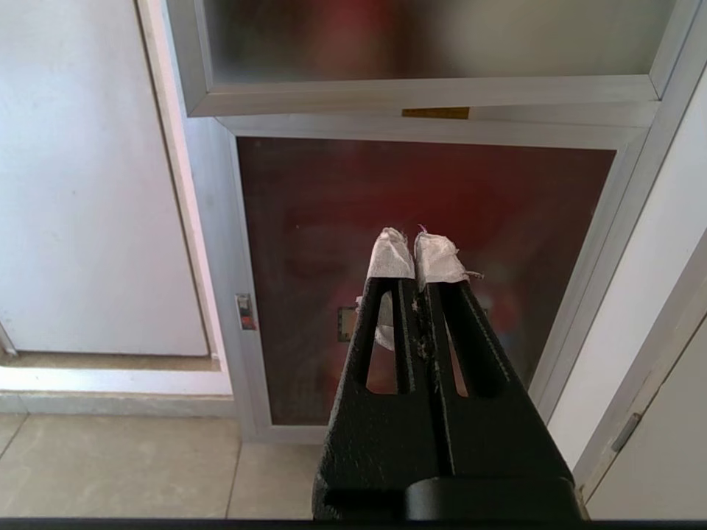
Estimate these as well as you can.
How far does the point at <221, 434> lie from the point of view of this shot? Tell me briefly. 130 centimeters.
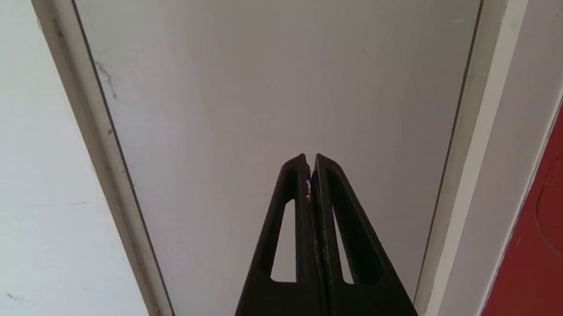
How far does the point at <224, 41> lie from the point of view of this shot? Tell me briefly. 51 centimeters.
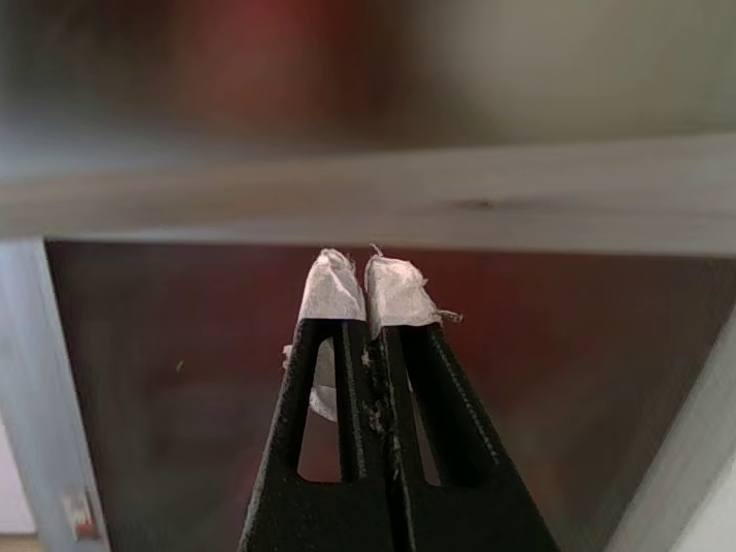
How far does the point at <107, 352> lie from the point of view of this shot? Tell me briefly. 52 centimeters.
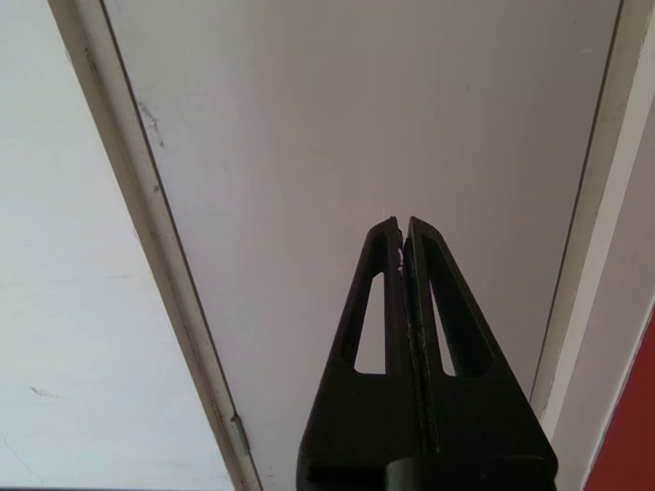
How far does the point at <193, 153> lie from the point of view of this shot? Tell me briefly. 55 centimeters.
